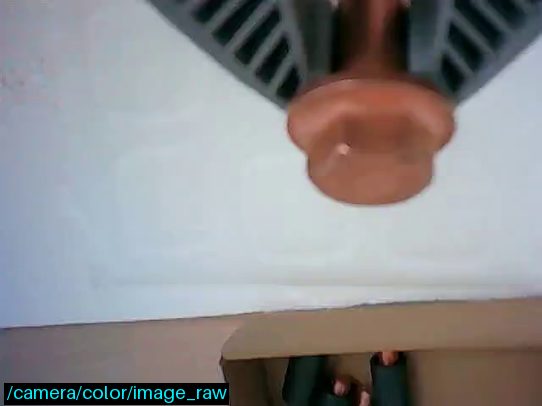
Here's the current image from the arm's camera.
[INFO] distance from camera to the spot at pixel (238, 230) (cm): 31.8
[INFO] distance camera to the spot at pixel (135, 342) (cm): 31.0
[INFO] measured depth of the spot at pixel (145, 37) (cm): 29.5
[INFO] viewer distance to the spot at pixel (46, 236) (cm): 30.7
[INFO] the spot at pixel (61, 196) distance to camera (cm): 31.6
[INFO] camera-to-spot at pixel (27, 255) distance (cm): 30.1
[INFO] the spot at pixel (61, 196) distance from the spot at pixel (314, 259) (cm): 21.4
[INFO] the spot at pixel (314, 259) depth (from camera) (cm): 31.6
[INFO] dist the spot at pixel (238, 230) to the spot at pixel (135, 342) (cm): 12.1
